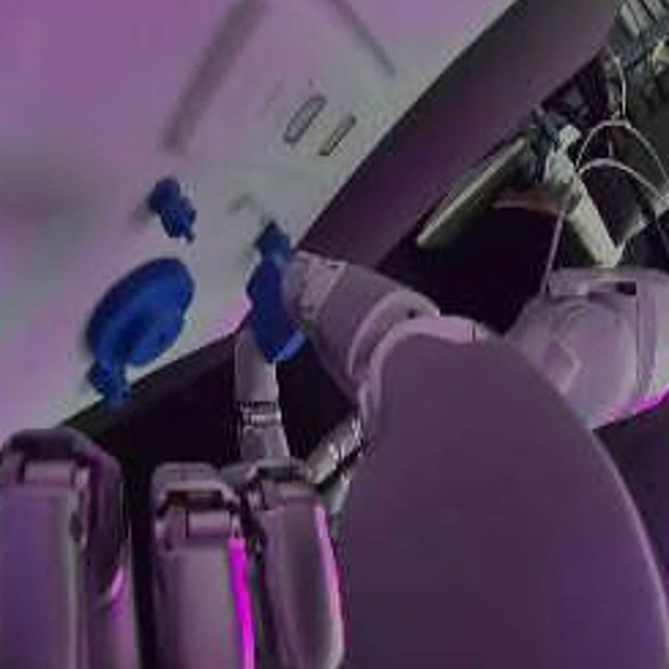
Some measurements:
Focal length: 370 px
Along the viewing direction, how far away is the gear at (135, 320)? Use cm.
16.9 cm.
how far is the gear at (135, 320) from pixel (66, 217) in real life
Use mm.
69 mm.
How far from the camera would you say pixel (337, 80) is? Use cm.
16.0 cm.
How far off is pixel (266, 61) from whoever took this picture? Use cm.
12.1 cm.
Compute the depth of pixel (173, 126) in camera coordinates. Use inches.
4.7 in.
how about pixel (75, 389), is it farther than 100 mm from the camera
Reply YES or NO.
YES.
